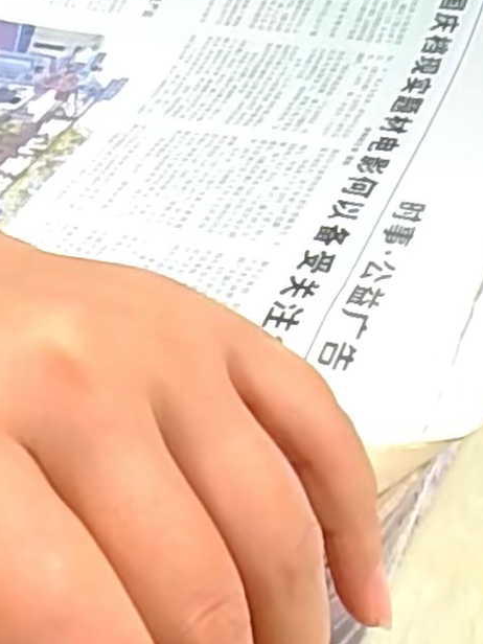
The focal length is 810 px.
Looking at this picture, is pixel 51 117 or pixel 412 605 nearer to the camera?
pixel 412 605

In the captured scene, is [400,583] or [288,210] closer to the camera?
[400,583]

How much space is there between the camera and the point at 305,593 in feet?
0.434

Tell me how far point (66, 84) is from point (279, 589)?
274 millimetres

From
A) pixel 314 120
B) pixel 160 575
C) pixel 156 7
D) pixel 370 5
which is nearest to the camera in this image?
pixel 160 575

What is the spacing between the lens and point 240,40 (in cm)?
33.8

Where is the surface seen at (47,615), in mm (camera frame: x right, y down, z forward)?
(-25, 38, 108)

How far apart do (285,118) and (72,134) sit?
8.5cm

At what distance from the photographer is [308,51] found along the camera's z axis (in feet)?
1.060

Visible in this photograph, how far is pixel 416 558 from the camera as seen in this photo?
19.8 cm

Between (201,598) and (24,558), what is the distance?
2.8 centimetres

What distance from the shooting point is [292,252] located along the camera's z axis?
0.249m

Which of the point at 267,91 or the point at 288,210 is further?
the point at 267,91

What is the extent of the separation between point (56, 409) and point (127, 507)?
18 mm

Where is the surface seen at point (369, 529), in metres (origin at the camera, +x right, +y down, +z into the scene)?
(0.024, 0.038, 0.149)

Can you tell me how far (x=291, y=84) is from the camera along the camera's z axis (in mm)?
315

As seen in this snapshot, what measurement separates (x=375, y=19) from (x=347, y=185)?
98 millimetres

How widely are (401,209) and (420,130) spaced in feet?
0.150

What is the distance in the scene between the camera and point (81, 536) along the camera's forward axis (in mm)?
116

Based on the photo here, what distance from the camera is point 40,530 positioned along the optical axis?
0.371 feet

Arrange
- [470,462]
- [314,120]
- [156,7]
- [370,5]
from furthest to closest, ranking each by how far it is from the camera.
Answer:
[156,7] > [370,5] > [314,120] > [470,462]

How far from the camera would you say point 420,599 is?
0.191 metres

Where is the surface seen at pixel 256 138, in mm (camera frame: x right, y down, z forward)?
(6, -67, 295)
